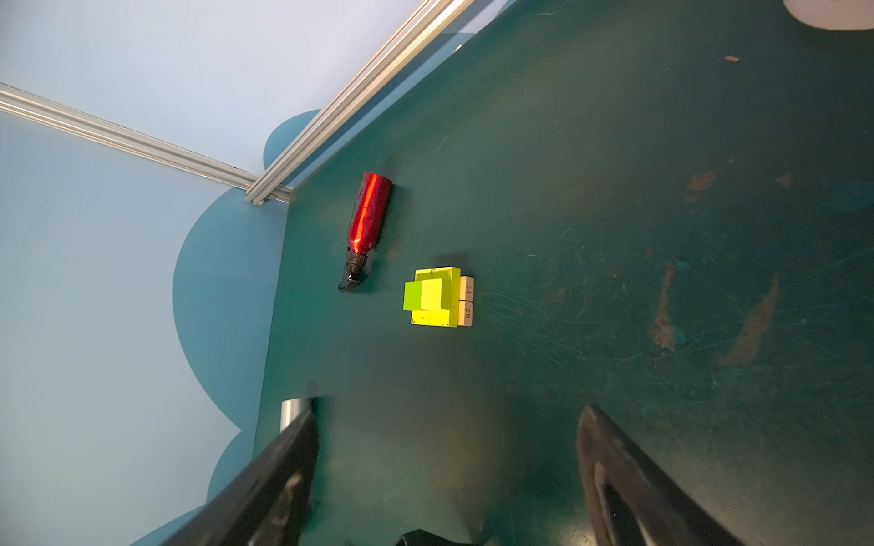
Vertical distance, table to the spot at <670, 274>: 0.0 inches
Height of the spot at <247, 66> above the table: 7.9 inches
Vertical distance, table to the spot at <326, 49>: 5.0 inches
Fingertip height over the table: 7.8 inches
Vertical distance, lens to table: 10.8 inches
